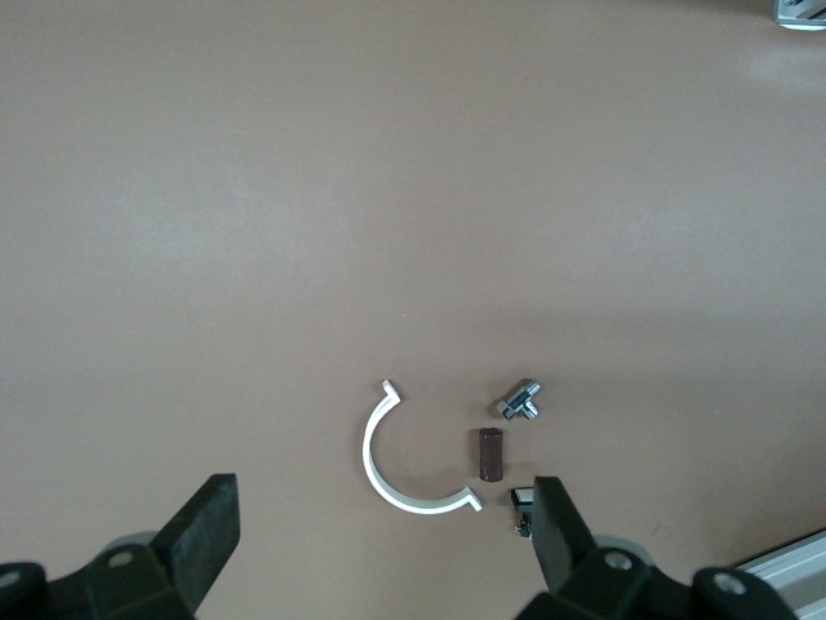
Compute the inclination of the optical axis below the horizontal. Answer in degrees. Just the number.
84
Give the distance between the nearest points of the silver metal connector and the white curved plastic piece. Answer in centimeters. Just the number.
9.3
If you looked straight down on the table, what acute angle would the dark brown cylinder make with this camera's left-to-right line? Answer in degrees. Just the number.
89
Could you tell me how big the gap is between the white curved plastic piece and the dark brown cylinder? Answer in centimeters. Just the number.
2.0
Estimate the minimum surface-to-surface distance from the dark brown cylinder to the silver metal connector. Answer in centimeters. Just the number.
1.6
